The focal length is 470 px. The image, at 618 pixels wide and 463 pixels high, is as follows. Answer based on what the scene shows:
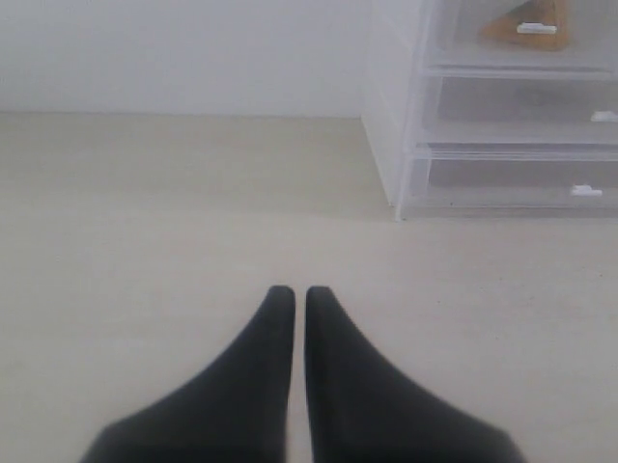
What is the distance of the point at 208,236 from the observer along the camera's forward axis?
1.435 ft

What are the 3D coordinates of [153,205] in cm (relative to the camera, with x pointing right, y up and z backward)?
(-15.4, 0.4, -47.6)

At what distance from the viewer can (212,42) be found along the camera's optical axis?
1.989ft

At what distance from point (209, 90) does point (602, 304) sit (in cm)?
50.6

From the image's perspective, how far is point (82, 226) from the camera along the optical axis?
44.6 cm

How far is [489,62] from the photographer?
1.344 ft

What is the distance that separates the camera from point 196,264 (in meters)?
0.406

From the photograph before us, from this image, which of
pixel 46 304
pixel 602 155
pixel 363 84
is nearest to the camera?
pixel 46 304

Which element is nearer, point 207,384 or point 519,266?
point 207,384

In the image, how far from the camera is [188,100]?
2.124 ft

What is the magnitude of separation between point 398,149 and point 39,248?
338mm

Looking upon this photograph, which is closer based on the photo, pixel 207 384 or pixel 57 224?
pixel 207 384

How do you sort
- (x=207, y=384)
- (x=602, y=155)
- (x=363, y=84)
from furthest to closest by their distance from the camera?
(x=363, y=84)
(x=602, y=155)
(x=207, y=384)

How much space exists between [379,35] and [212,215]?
0.917 feet

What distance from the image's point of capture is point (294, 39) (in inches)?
23.84

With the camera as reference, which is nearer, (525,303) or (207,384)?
(207,384)

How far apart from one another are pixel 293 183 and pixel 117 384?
0.276 m

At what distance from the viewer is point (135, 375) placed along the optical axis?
314 millimetres

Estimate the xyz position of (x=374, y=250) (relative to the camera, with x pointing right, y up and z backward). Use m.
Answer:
(0.061, -0.036, -0.429)

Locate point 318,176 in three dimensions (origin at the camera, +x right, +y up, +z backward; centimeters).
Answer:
(1.2, 3.8, -53.5)

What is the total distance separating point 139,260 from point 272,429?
0.379 metres

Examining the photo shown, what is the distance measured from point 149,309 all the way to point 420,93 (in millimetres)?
291

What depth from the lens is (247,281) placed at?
39.1 centimetres
